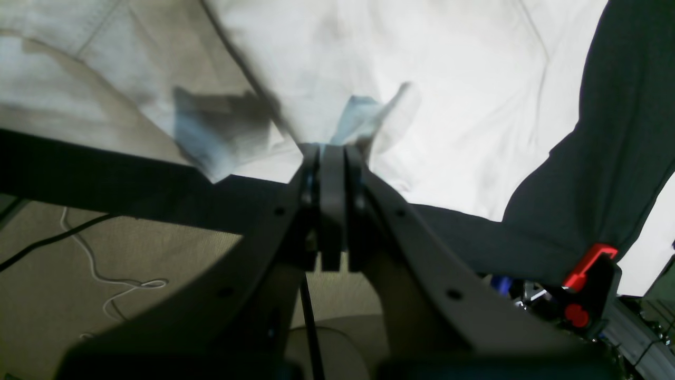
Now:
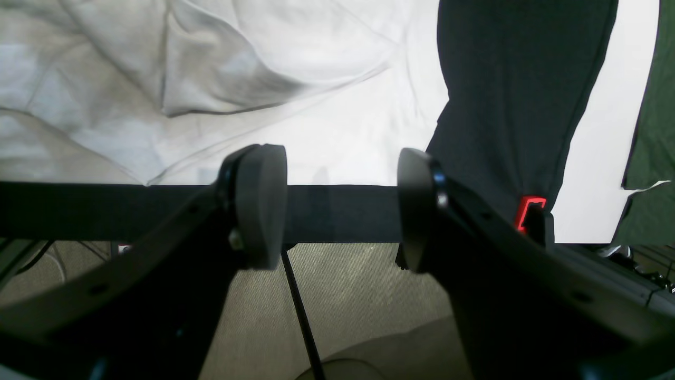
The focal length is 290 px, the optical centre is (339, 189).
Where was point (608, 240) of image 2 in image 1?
[642, 294]
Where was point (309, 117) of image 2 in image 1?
[416, 126]
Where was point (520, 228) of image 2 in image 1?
[581, 275]
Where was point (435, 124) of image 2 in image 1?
[547, 156]
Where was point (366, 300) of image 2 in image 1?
[359, 278]
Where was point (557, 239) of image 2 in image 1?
hidden
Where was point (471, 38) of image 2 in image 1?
[619, 63]
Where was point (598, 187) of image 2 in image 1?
[660, 241]
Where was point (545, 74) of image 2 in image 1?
[670, 118]
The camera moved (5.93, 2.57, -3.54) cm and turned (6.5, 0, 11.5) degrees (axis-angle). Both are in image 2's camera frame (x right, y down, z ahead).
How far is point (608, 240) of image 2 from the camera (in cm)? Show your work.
Match in image 1: (642, 294)
Lens distortion: too large to triangulate
Depth by eye ≈ 42.9 cm
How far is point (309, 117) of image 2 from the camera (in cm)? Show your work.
Match in image 1: (416, 126)
Lens distortion: small
With the camera's turn undone = (416, 126) rotated by (-6.5, 0, -11.5) degrees = (404, 146)
Parallax in x = 404 - 309 = 95 px
Pixels from centre = 404 - 339 = 65 px
Depth = (focal length × move right - pixels from centre × move ahead) / parallax = (290 × 5.93 - 65 × (-3.54)) / 95 = (1719.7 - (-230.1)) / 95 = 1949.8 / 95 = 20.5 cm
